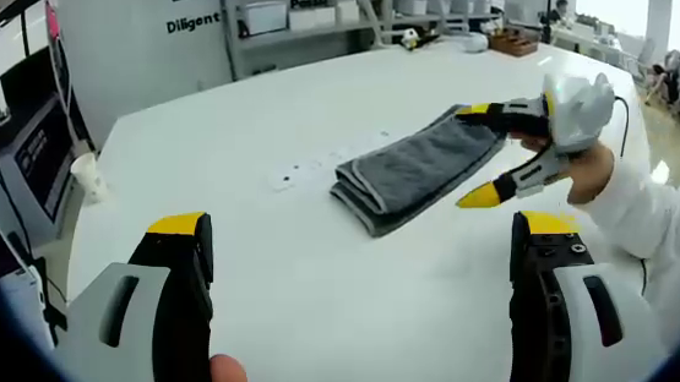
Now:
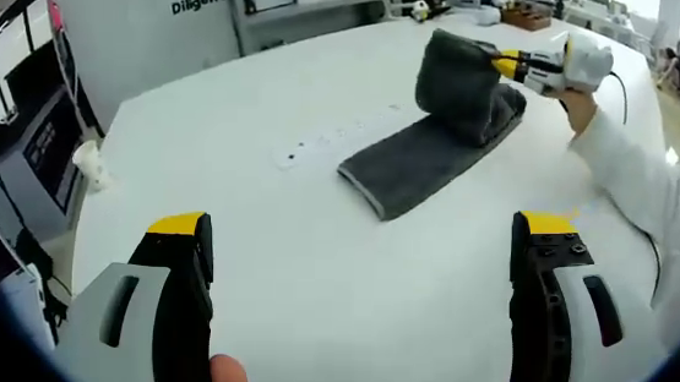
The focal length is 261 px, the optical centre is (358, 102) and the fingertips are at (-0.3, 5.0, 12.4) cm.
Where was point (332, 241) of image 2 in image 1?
[326, 256]
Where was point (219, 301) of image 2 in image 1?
[219, 303]
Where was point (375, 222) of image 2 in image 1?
[367, 238]
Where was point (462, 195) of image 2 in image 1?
[451, 212]
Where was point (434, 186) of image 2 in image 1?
[423, 204]
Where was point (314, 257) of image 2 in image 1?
[309, 270]
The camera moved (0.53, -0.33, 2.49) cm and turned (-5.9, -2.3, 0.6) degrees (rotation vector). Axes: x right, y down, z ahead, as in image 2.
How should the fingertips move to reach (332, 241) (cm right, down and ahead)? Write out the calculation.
In image 1: (326, 256)
Lens distortion: too large to triangulate
Estimated depth ≈ 27.2 cm
Right of the camera ≈ -3.0 cm
Down from the camera ≈ 16.3 cm
Offset = (right, down, depth) − fingertips = (-3.0, 16.3, 27.2) − (-0.3, 5.0, 12.4) = (-2.7, 11.3, 14.8) cm
Would the fingertips close on that exact spot? no
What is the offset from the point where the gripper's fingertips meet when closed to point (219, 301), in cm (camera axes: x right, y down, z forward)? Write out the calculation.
In image 1: (219, 303)
Lens distortion: too large to triangulate
Estimated depth ≈ 19.1 cm
Right of the camera ≈ -15.2 cm
Down from the camera ≈ 21.9 cm
Offset = (right, down, depth) − fingertips = (-15.2, 21.9, 19.1) − (-0.3, 5.0, 12.4) = (-14.9, 16.9, 6.7) cm
Would the fingertips close on that exact spot? no
